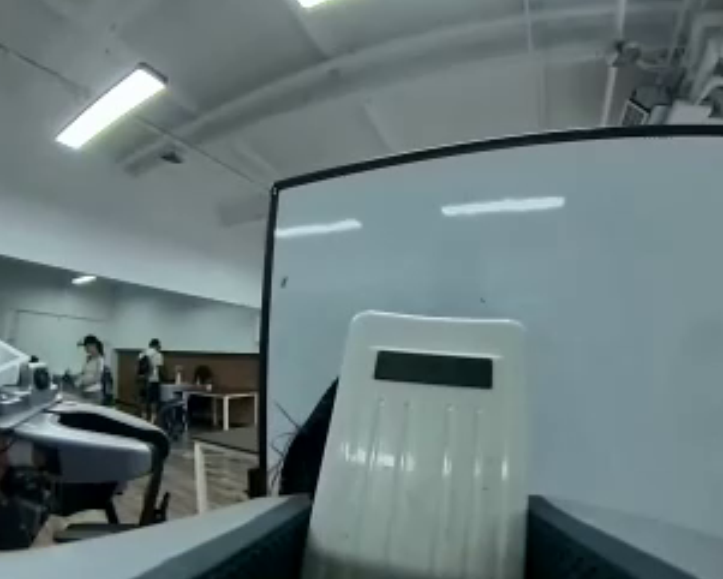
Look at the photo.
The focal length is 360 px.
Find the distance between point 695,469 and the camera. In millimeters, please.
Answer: ~340 mm
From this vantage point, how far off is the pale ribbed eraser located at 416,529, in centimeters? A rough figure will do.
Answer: ~8 cm
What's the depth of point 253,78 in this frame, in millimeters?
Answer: ~2841 mm
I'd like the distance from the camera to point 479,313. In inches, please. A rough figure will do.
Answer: ~21 in
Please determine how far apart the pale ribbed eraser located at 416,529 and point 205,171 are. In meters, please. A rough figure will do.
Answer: ~4.63 m
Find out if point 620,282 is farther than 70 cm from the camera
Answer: nope
